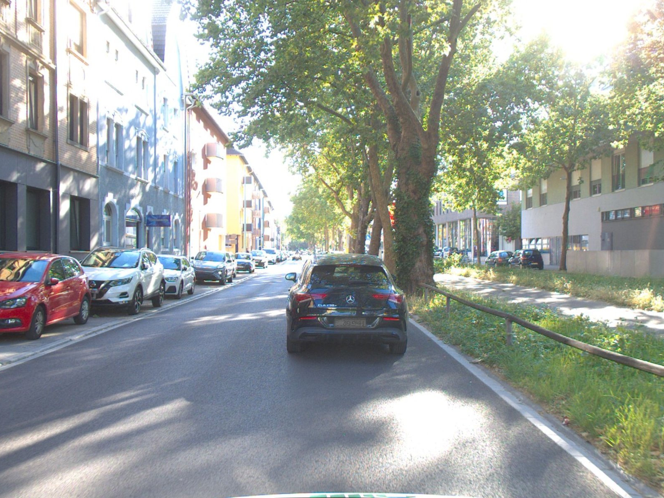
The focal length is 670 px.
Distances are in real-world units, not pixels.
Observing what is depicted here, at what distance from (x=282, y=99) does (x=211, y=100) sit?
3.73 meters

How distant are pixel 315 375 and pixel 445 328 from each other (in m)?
4.76

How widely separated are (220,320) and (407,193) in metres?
6.92

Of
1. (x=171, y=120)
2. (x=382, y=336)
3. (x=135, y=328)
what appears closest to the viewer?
(x=382, y=336)

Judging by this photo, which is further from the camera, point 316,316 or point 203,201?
point 203,201

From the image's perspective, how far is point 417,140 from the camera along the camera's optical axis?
63.1 ft

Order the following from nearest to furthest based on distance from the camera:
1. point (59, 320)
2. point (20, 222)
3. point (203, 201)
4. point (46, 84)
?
point (59, 320)
point (20, 222)
point (46, 84)
point (203, 201)

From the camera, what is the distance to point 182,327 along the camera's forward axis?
1401 cm

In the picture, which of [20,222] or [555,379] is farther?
[20,222]

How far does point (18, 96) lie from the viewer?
67.5 ft

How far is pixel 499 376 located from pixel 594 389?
1778 mm

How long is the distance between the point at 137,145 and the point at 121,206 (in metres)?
4.86

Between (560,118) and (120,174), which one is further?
(560,118)

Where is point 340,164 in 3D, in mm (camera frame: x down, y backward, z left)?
(-6134, -51288, -632)

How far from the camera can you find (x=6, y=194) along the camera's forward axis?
20.4 m

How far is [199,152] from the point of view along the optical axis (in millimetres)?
51440

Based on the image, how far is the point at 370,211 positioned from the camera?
47.2 meters

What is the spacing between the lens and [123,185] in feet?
103

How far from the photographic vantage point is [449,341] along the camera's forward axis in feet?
37.9

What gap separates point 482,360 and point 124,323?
8.83 metres

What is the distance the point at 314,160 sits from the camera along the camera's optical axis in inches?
2128

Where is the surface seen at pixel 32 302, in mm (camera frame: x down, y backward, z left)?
(901, -11722, 5256)

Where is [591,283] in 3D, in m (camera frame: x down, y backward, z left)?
(0.98, -19.75, -7.62)
